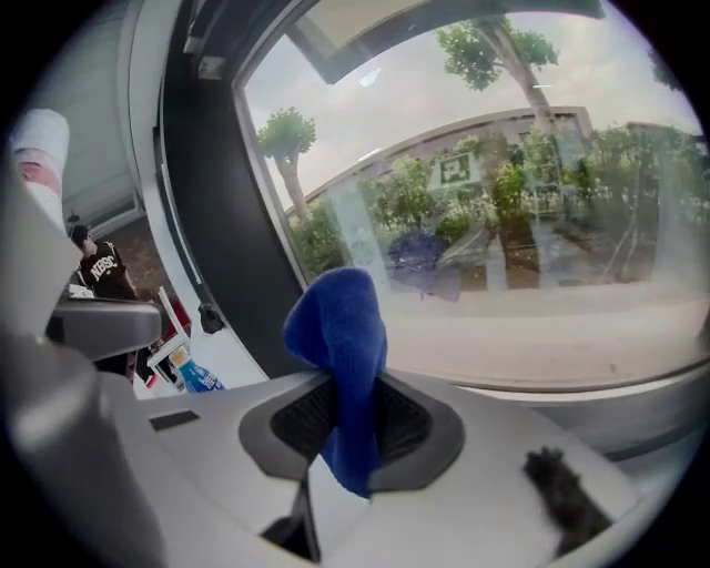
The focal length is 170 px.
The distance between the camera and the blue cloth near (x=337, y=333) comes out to ninety-four millimetres.
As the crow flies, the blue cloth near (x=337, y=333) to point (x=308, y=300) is thirty millimetres.
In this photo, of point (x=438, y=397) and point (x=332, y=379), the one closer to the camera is point (x=438, y=397).
